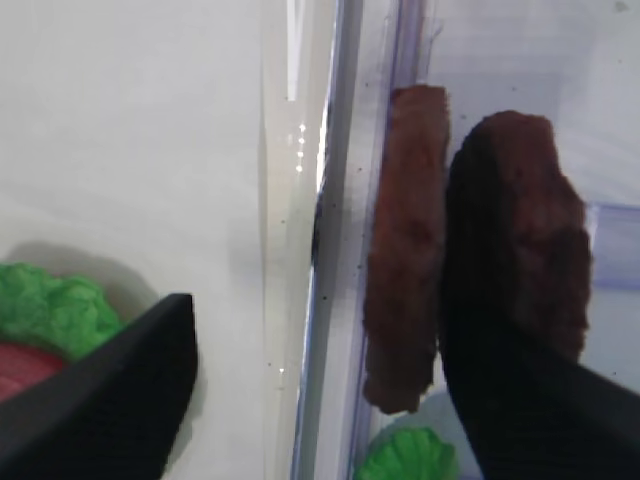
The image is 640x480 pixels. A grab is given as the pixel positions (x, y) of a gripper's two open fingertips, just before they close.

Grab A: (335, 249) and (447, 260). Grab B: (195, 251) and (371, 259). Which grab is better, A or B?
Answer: A

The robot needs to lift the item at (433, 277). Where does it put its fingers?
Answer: [[320, 248], [463, 259]]

